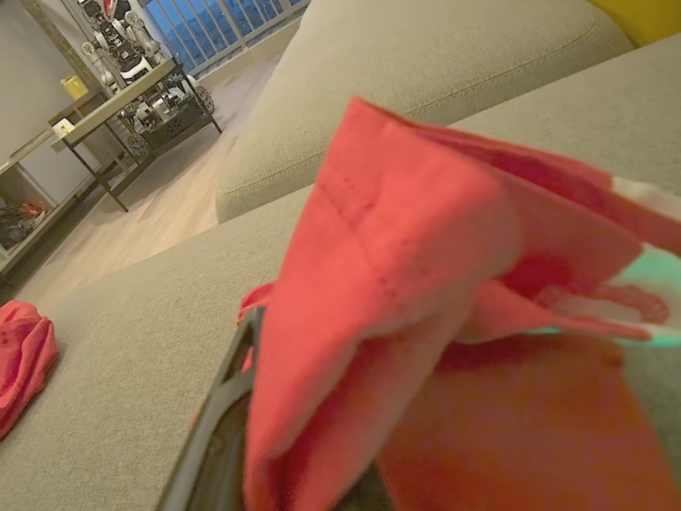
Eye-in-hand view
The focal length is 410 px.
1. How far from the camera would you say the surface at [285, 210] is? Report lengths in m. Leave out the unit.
0.4
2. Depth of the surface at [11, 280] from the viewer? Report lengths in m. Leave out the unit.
2.1
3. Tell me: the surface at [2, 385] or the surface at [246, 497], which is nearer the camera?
surface at [246, 497]
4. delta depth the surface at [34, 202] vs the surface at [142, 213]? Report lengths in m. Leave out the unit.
0.3
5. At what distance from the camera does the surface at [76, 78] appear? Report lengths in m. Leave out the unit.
2.5
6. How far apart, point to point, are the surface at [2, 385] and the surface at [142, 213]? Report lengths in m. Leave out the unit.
1.6
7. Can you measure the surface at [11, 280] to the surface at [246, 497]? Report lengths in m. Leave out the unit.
2.8
